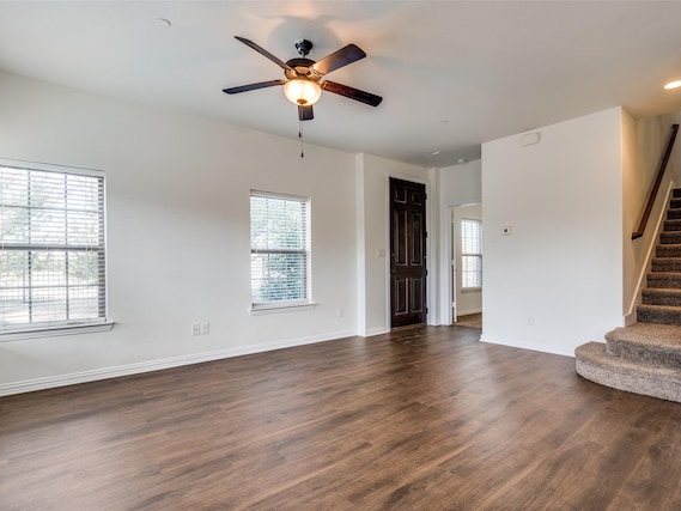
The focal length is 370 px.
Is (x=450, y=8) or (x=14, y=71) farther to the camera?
(x=14, y=71)

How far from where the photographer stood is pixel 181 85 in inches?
136

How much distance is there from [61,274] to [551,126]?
5480 mm

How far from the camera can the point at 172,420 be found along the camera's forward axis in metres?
2.74

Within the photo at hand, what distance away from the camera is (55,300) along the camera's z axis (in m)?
3.49

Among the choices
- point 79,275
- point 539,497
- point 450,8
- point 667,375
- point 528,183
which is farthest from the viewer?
point 528,183

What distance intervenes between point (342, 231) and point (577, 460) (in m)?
4.02

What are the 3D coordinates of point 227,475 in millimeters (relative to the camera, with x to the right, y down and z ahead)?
(-607, 1195, 2025)

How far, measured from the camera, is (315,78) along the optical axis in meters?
2.72

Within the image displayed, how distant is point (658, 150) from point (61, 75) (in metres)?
7.13

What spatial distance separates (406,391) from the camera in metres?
3.19

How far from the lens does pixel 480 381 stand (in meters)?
3.41

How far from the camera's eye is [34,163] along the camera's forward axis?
3.40 metres

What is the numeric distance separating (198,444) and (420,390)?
181cm

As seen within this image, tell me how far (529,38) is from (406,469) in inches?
118

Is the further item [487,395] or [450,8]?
[487,395]

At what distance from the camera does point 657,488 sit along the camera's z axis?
180cm

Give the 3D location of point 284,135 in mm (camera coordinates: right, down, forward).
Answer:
(-729, -1566, 4860)

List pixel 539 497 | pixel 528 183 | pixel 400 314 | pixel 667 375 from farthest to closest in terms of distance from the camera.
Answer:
pixel 400 314 > pixel 528 183 > pixel 667 375 > pixel 539 497

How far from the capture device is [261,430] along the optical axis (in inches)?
100

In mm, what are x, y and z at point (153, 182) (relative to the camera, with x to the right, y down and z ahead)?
(-1964, -770, 3972)

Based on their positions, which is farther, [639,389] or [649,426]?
[639,389]

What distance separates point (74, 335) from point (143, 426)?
148 cm
